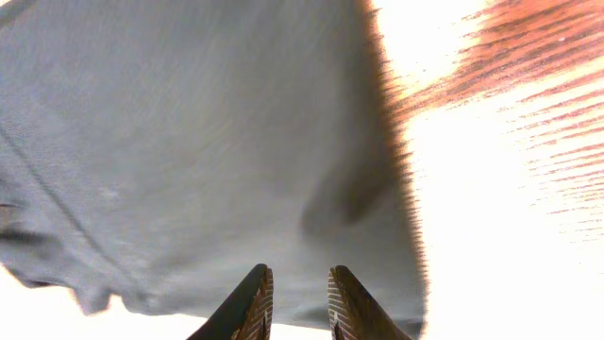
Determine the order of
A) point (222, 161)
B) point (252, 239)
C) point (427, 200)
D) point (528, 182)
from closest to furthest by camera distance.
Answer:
point (528, 182) < point (427, 200) < point (222, 161) < point (252, 239)

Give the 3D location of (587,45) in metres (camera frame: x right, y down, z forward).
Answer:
(0.077, -0.033, 0.081)

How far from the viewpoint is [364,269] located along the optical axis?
0.526ft

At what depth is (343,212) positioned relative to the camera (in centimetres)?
14.1

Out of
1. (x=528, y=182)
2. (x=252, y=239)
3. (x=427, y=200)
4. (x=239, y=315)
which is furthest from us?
(x=252, y=239)

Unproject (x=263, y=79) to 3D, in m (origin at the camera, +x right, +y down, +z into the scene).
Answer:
(-0.013, -0.033, 0.115)

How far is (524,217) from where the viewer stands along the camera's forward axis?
0.111 m

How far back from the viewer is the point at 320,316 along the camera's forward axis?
0.196 m

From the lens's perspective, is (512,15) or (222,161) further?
(222,161)

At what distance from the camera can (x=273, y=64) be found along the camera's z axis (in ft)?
0.360

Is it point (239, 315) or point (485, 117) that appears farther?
point (485, 117)

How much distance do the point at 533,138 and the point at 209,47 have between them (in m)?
0.115

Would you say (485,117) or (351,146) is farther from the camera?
(351,146)

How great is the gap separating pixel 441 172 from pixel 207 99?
0.322 ft

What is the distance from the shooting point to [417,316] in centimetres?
16.2

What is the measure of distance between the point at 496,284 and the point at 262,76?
0.433ft

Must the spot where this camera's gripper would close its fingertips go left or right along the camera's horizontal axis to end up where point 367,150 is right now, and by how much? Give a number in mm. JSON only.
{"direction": "right", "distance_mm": 27}

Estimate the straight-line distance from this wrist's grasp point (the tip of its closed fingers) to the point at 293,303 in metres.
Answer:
0.113

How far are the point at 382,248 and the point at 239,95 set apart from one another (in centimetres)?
9.8

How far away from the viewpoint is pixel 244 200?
160 millimetres

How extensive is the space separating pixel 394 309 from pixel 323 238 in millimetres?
59

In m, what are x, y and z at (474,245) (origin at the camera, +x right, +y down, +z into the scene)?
(0.073, 0.032, 0.127)

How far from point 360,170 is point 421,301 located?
82 mm

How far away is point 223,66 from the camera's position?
0.116 meters

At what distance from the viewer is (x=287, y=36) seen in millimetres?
101

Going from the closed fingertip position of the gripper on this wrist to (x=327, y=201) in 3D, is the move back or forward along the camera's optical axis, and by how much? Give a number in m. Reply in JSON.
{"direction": "forward", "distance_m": 0.044}

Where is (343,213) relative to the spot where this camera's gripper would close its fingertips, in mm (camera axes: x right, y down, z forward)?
(20, -14, 47)
